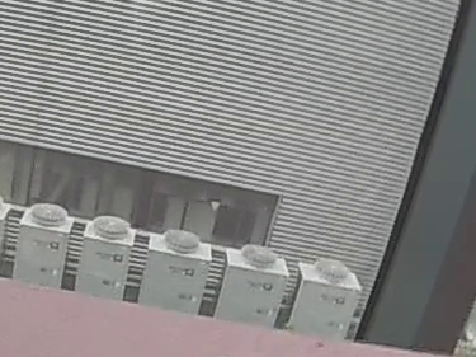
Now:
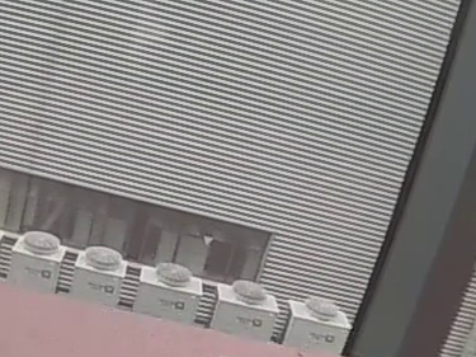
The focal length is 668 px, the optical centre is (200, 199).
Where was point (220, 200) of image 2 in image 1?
[227, 164]
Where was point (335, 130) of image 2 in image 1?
[344, 102]
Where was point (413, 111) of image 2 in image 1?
[425, 79]
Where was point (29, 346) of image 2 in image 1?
[24, 354]
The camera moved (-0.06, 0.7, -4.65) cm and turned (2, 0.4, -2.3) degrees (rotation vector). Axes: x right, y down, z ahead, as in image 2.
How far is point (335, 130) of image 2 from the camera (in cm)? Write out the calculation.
In image 1: (344, 102)
Lens distortion: small
Without the rotation = (344, 102) rotated by (-2, -0.4, 2.3) degrees = (342, 132)
Parallax in x = 342 - 335 = 7 px, too small to triangulate
Depth ~ 90.7 cm
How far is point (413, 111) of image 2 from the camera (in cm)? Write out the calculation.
In image 1: (425, 79)
Lens distortion: too large to triangulate
Depth ~ 90.0 cm
